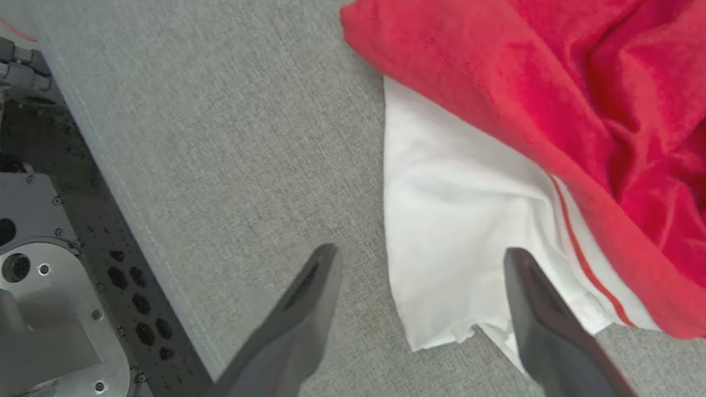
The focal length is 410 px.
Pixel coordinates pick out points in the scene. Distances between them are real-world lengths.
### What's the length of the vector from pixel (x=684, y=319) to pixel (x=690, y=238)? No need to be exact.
1 in

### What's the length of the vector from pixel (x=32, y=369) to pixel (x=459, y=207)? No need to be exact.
14 in

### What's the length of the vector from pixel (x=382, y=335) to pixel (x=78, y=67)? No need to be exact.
8 in

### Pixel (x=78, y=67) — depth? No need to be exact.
8 in

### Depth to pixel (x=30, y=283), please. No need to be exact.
17 in

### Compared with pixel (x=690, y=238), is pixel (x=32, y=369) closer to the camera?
no

